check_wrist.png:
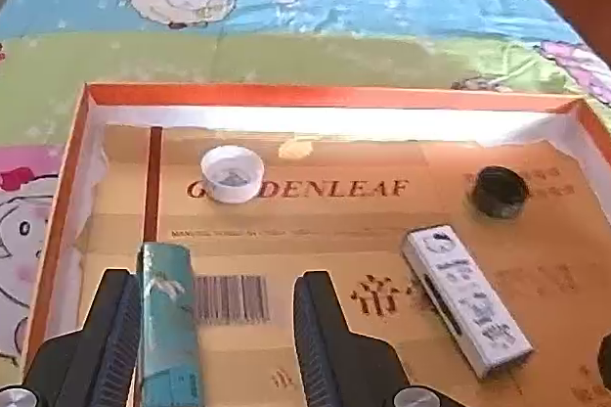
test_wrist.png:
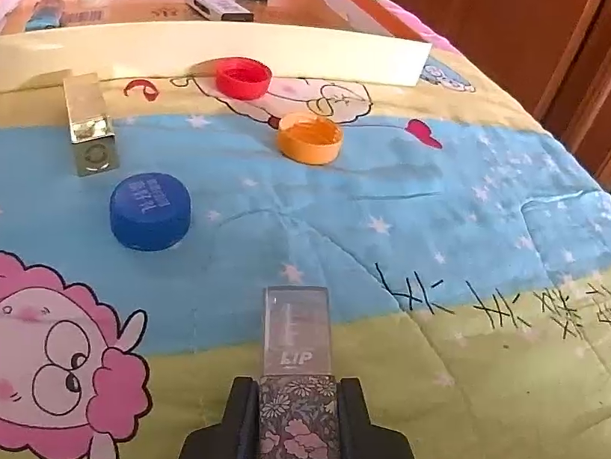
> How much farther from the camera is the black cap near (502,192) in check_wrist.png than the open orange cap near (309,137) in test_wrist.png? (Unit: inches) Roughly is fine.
3
